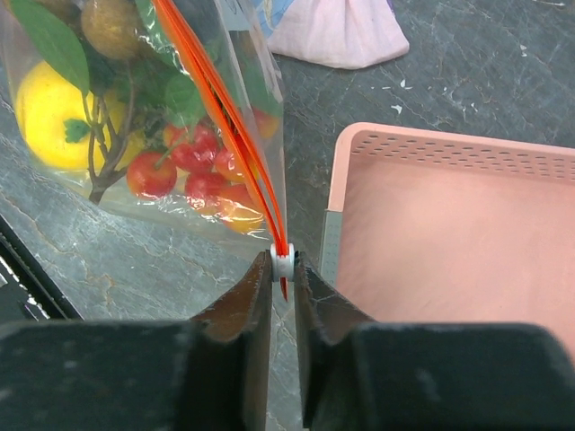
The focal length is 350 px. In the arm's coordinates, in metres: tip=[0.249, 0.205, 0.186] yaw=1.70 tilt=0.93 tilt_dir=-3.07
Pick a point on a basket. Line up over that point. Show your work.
Basket: at (450, 228)
Spot straight below the gripper: (283, 256)
Offset right in the picture ≈ 0.171 m
Offset up in the picture ≈ 0.012 m
Picture right, in the arm's axes = (cos(yaw), sin(yaw)) = (cos(1.70), sin(1.70)) = (-0.129, 0.992)
Picture up, in the arm's axes = (-sin(yaw), cos(yaw)) = (-0.992, -0.129)
Move = offset right × picture right + offset up × picture up = 0.171 × (-0.129, 0.992) + 0.012 × (-0.992, -0.129) = (-0.034, 0.168) m
Target = tip + move = (0.249, 0.205) + (-0.034, 0.168) = (0.215, 0.373) m
Distance to move = √((-0.034)² + 0.168²) = 0.171 m
Lined up to begin with (within 0.02 m)? 0.171 ≥ 0.02, so no
